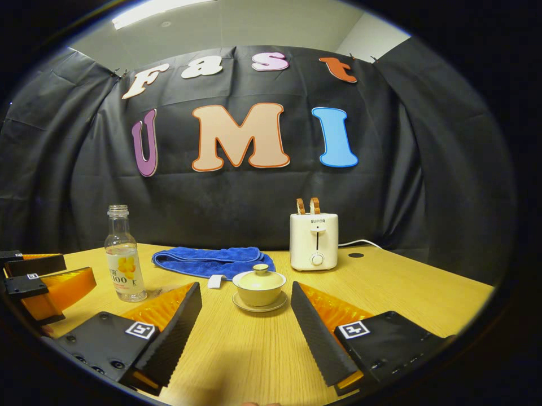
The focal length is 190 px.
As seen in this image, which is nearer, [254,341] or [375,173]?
[254,341]

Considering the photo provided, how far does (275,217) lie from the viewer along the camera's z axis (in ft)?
2.31

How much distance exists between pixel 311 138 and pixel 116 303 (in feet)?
2.80

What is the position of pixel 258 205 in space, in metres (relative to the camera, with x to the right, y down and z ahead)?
(-0.049, 0.011, 0.697)

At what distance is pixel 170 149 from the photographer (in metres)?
0.66

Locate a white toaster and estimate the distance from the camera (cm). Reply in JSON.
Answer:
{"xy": [314, 241], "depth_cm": 45.5}

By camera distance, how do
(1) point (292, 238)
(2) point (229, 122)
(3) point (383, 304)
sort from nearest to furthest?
(3) point (383, 304) < (1) point (292, 238) < (2) point (229, 122)

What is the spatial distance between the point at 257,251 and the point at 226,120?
59.1 cm

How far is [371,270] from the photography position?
41.5 centimetres

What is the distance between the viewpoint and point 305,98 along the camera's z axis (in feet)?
2.28

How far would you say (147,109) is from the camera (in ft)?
2.09

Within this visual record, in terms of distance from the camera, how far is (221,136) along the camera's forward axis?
0.66 metres

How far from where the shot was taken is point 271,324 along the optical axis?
222 millimetres

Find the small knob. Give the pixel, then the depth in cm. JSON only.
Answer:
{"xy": [260, 267], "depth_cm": 28.0}

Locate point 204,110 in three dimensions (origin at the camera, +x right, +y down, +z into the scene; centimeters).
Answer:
(-27.4, -46.2, 64.5)

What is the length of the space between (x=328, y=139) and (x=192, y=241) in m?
0.77

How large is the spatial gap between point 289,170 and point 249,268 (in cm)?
43.6

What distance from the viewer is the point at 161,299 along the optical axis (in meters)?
0.10

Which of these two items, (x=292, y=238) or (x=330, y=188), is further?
(x=330, y=188)
